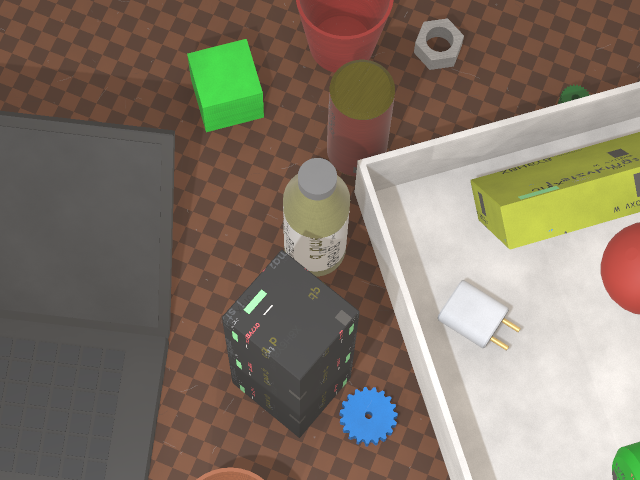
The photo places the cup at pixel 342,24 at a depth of 1.42 m.
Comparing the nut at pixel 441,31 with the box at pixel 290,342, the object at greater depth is the nut.
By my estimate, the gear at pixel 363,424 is 1.29 m from the camera.
